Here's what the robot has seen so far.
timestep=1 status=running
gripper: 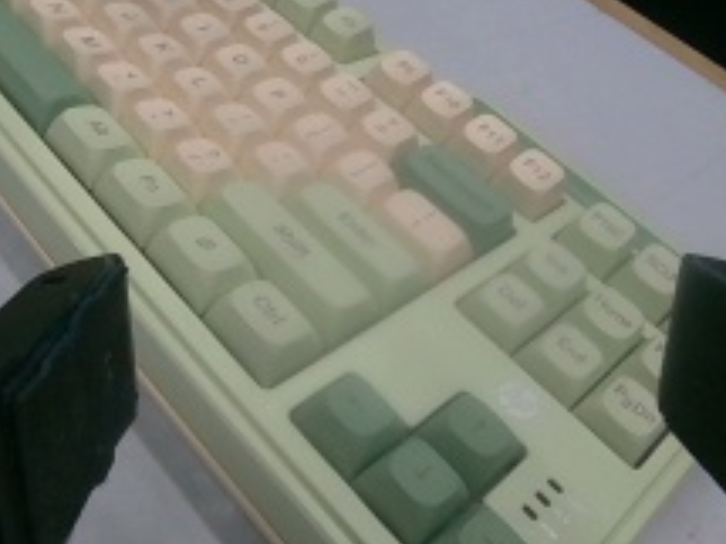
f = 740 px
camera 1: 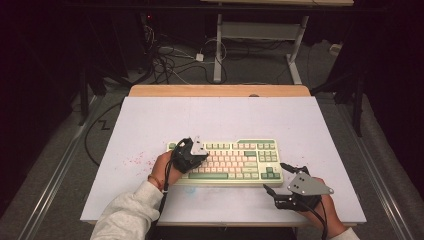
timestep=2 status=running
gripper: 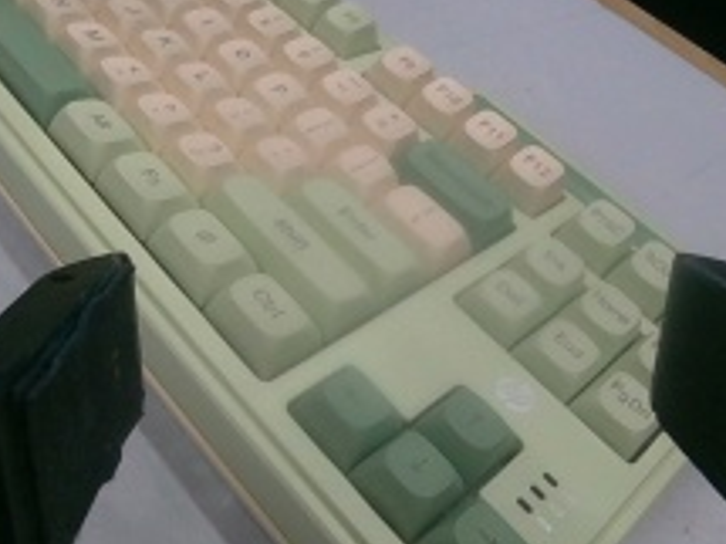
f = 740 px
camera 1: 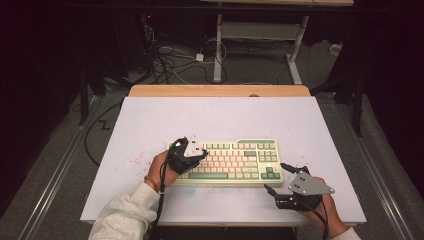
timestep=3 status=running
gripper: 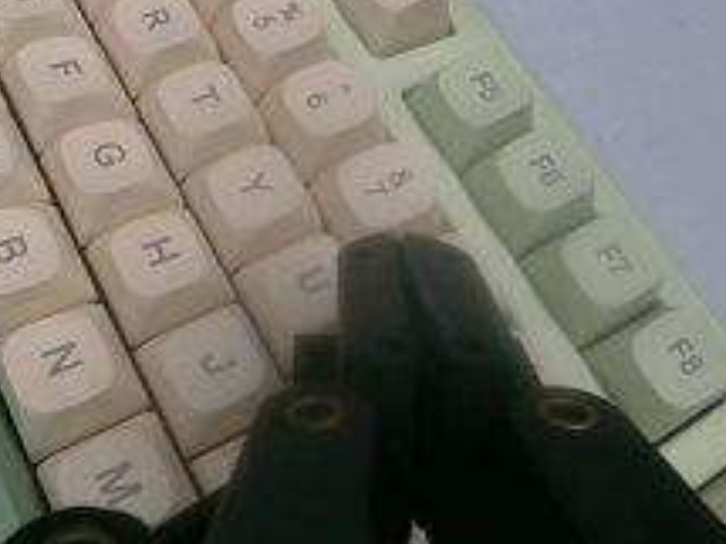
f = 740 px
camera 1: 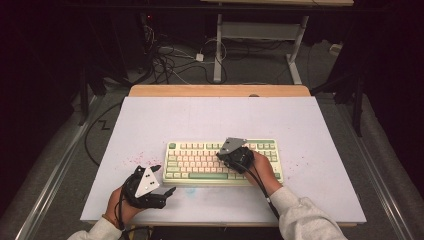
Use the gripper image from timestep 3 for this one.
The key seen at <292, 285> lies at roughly 113 mm from the camera.
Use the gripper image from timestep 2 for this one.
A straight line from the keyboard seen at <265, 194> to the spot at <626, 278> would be 103 mm long.
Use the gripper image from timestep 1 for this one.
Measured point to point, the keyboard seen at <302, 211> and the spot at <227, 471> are 69 mm apart.
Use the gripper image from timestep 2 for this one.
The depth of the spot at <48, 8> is 214 mm.
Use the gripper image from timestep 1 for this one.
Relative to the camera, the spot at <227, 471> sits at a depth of 156 mm.
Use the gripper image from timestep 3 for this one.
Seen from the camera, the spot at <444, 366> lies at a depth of 77 mm.
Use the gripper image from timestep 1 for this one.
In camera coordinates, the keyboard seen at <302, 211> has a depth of 191 mm.
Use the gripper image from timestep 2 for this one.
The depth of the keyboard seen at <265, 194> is 188 mm.
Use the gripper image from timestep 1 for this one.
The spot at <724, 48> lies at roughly 1643 mm from the camera.
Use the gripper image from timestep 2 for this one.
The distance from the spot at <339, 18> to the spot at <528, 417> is 152 mm.
